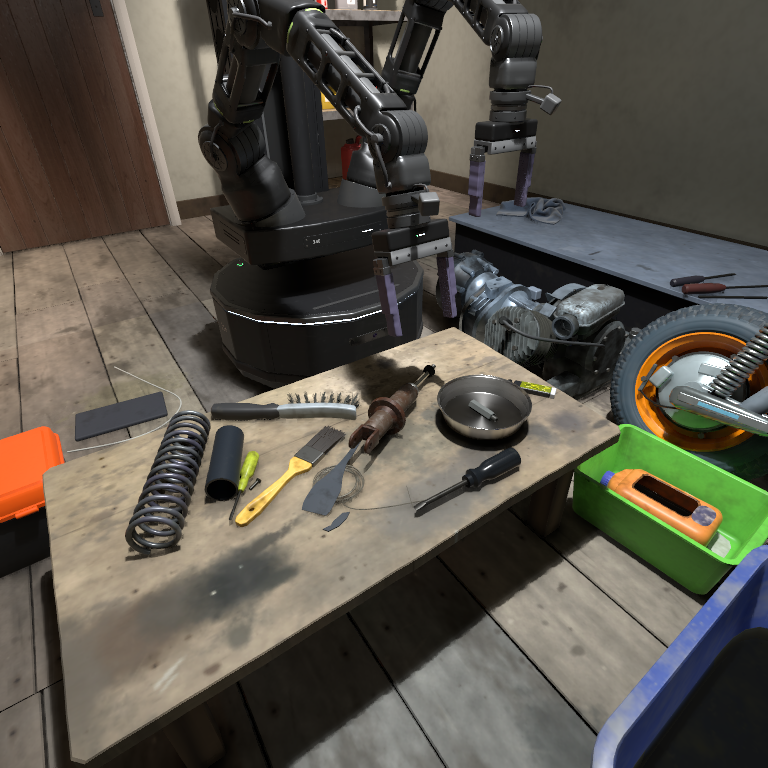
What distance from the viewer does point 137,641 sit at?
507mm

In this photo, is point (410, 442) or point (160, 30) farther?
point (160, 30)

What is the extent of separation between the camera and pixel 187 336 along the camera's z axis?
1590 millimetres

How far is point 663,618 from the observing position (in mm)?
760

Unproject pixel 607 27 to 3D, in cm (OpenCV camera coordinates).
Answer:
(97.4, -155.3, 210.4)

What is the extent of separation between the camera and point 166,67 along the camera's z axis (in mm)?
2448

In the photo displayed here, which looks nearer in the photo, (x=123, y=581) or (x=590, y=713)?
(x=123, y=581)

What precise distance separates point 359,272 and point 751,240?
5.417 ft

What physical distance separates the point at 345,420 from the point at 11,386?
113.5cm

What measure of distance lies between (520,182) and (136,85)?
225.4 centimetres

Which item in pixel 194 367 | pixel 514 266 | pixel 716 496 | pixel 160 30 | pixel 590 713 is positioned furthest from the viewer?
pixel 160 30

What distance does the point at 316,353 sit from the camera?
1.173 metres

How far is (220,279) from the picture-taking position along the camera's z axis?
1325 mm

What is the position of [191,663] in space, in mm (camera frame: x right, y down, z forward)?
(-194, 282, 487)

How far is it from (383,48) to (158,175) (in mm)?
1609

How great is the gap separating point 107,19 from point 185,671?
276.1 cm

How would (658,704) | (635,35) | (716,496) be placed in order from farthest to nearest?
(635,35) → (716,496) → (658,704)

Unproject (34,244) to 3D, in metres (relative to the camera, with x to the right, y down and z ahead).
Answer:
(-1.731, -0.691, 2.392)

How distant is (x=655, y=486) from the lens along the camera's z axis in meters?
0.948

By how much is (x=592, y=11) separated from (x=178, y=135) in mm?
2109

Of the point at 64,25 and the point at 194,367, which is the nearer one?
the point at 194,367

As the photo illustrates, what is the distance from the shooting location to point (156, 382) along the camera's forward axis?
4.473 ft

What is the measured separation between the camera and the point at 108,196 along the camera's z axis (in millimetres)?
2471
